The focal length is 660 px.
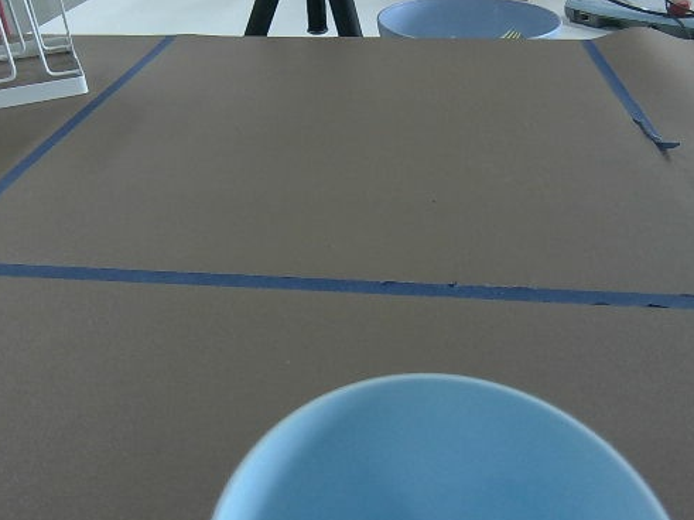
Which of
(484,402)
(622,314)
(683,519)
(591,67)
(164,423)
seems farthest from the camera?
(591,67)

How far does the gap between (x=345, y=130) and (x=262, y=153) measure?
2.51 inches

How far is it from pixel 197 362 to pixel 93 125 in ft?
0.899

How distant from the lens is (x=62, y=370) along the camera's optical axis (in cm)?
26.6

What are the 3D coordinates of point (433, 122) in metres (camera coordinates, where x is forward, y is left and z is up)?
(0.463, -0.061, 0.097)

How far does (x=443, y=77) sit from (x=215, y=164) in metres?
0.223

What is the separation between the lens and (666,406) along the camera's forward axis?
243 millimetres

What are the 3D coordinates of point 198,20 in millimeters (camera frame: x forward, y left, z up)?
(1071, 243, 392)

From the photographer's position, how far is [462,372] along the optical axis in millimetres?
260

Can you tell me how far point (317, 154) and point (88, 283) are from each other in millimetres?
171

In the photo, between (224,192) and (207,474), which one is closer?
(207,474)

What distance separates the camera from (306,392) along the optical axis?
25.3 centimetres

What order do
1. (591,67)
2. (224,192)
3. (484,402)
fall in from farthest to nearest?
(591,67) → (224,192) → (484,402)

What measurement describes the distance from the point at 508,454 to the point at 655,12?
99.2 centimetres

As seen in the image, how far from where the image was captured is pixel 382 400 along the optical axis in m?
0.134

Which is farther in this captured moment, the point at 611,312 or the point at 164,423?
the point at 611,312

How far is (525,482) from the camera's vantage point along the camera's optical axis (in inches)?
5.34

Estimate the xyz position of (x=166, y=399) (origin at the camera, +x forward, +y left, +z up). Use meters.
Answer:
(0.252, 0.069, -0.053)

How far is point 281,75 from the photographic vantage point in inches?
21.66

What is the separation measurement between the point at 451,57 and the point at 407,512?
0.497m

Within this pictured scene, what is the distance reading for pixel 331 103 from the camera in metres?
0.494

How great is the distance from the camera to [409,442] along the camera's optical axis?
141mm

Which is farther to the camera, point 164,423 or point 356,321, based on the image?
point 356,321
